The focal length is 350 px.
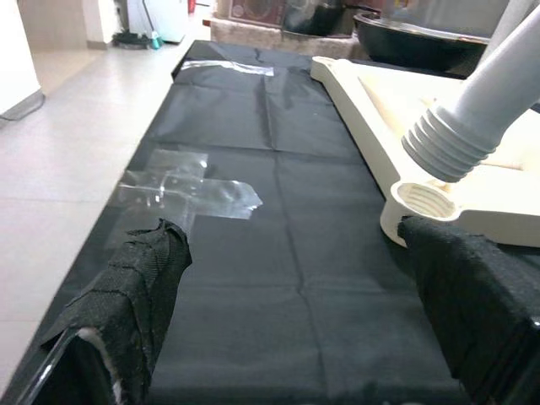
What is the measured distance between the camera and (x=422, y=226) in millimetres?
96

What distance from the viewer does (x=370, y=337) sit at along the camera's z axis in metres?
0.22

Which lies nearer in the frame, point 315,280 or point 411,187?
point 315,280

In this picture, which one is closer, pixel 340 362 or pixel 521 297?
pixel 521 297

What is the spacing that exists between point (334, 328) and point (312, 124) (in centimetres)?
34.4

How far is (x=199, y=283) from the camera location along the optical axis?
22.9 centimetres

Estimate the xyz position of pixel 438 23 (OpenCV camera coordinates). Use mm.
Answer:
(426, -473, 893)

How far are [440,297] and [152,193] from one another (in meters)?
0.27

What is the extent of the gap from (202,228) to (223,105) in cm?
28.4

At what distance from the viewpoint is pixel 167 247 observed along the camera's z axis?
87 millimetres

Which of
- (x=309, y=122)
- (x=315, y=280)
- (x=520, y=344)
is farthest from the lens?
(x=309, y=122)

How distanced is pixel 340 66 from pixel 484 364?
2.181 feet

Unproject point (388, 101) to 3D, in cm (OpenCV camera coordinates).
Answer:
(18.8, -17.0, 56.9)

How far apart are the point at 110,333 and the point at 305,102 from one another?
0.56 meters

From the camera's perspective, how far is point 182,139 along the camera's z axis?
0.40 metres

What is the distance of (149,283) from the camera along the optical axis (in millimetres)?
75

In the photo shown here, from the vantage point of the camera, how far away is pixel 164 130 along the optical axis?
1.353 ft

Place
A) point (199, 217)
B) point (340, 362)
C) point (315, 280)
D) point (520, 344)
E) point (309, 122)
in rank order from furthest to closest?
point (309, 122) → point (199, 217) → point (315, 280) → point (340, 362) → point (520, 344)

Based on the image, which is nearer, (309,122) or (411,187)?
(411,187)

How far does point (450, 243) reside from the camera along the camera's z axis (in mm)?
82

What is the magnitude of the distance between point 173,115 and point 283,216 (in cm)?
23.8

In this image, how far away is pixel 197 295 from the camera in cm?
22.1

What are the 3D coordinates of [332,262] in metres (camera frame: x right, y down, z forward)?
(0.045, 0.045, 0.269)
